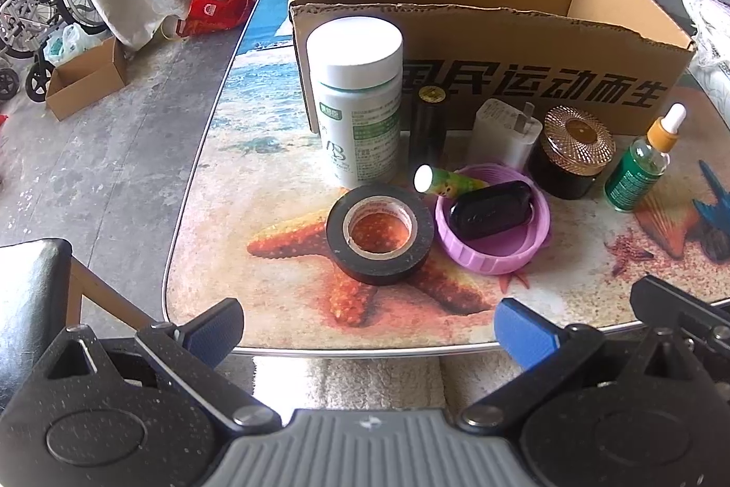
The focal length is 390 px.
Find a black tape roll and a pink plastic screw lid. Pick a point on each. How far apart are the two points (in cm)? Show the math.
Black tape roll: at (370, 268), depth ~ 24.7 cm
Pink plastic screw lid: at (506, 251), depth ~ 25.8 cm
Offset across the image ~ 9.4 cm
Depth offset = 25.8 - 24.7 = 1.1 cm
Total distance = sqrt(offset across the image**2 + depth offset**2) = sqrt(9.4**2 + 1.1**2) = 9.5 cm
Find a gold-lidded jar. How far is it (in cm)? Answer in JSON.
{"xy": [576, 145], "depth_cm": 25.7}
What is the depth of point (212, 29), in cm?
120.7
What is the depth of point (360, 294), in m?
0.25
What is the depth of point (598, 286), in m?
0.25
